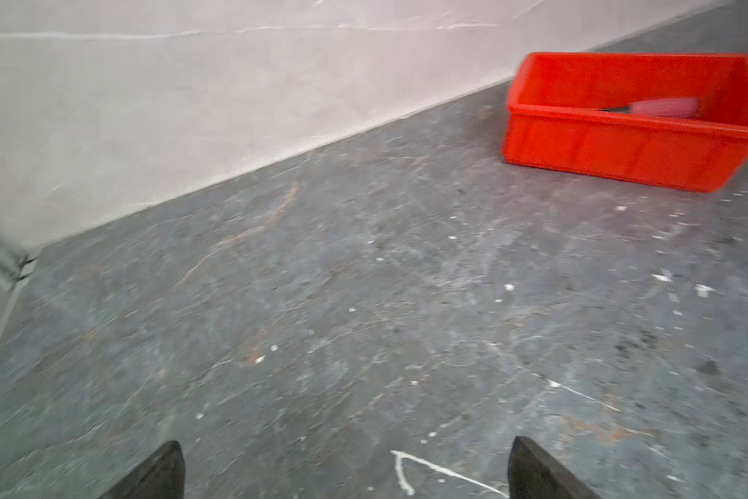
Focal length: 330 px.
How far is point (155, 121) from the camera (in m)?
0.399
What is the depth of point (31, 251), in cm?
45.1
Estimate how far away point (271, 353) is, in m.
0.281
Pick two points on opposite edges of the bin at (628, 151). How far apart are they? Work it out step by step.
Physical span ≈ 13.1 cm
Opposite edges: (644, 183), (645, 53)
Apparent span = √((645 − 644)² + (183 − 53)²) = 130 px
